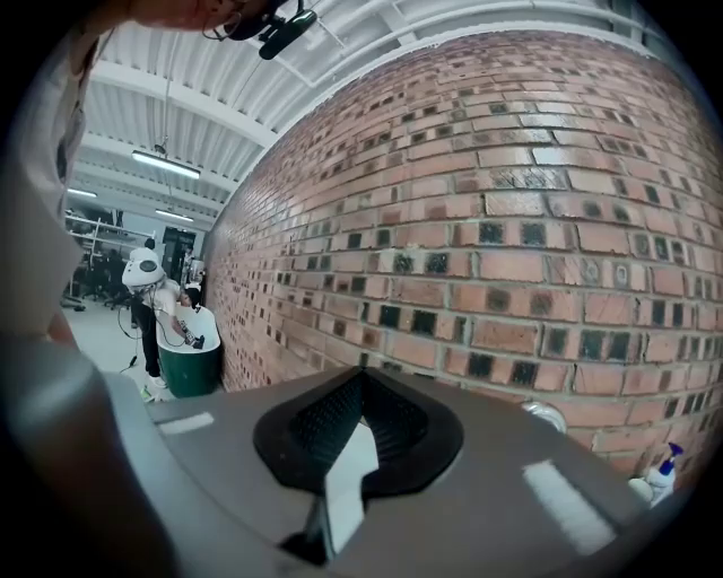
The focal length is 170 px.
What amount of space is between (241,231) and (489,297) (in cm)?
178.7

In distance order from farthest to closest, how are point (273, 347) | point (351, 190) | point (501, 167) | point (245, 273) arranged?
point (245, 273) → point (273, 347) → point (351, 190) → point (501, 167)

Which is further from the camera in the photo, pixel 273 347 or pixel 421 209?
pixel 273 347

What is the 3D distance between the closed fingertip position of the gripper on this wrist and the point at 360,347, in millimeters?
316

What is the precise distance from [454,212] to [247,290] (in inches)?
44.73

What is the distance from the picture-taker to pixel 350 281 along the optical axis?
1.478 ft

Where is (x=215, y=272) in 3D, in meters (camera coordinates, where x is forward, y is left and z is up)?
(2.098, 2.256, 0.189)

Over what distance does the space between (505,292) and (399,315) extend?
0.210m

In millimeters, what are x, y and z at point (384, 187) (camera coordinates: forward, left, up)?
(424, -55, 264)

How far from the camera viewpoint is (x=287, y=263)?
2.193 ft

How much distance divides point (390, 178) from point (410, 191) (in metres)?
0.084

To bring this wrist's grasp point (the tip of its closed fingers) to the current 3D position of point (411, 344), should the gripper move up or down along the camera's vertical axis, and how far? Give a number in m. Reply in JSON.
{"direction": "down", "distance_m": 0.070}

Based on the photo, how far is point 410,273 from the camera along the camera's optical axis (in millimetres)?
355

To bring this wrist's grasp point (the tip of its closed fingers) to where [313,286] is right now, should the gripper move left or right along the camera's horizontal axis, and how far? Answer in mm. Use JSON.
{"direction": "left", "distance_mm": 159}

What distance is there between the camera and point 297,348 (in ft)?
1.837

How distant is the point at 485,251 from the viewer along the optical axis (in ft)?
0.893

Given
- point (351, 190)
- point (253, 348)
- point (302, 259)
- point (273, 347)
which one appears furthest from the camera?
point (253, 348)

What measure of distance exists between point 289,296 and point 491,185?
0.695 meters

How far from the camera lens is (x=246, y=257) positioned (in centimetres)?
105.8

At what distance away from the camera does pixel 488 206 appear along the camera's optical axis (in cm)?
27.2

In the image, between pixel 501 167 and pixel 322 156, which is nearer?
pixel 501 167

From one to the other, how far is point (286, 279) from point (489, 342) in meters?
0.685

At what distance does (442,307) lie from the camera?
0.309 metres

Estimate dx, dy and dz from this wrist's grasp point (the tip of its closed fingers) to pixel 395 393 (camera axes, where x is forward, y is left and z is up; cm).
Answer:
(-3.1, -2.3, -0.1)

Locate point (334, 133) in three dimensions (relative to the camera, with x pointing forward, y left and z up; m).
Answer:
(0.634, 0.136, 0.705)

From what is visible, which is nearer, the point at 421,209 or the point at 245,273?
the point at 421,209

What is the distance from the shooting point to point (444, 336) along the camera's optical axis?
298 mm
